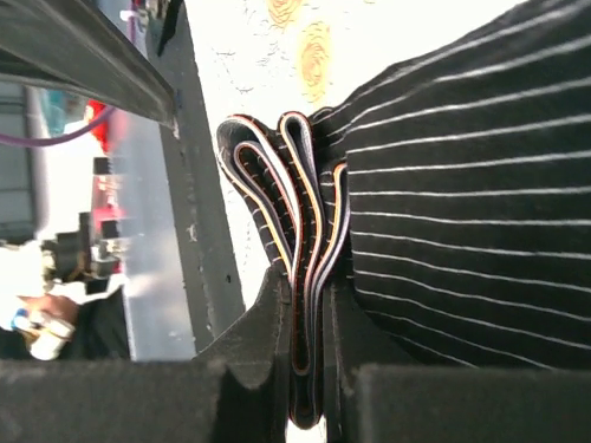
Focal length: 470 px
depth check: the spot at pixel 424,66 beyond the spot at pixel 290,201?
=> No
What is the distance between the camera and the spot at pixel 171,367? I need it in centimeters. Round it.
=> 3
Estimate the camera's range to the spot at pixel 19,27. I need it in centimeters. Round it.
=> 12
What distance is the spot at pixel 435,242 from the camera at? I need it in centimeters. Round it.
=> 10
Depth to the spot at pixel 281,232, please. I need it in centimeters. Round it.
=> 13
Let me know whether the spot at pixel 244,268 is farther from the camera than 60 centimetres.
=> No
